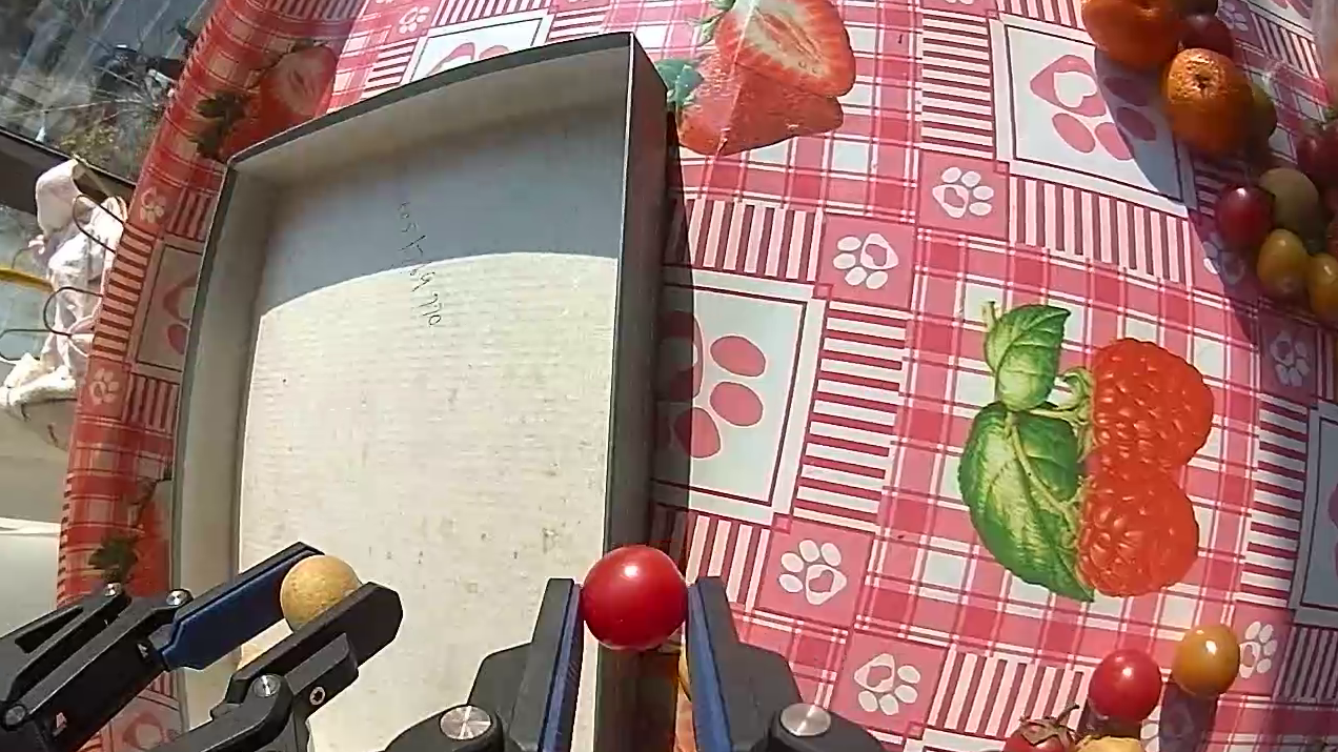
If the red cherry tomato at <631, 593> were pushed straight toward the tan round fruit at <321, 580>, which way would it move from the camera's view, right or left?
left

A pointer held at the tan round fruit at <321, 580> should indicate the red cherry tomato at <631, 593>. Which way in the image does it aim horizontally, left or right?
right

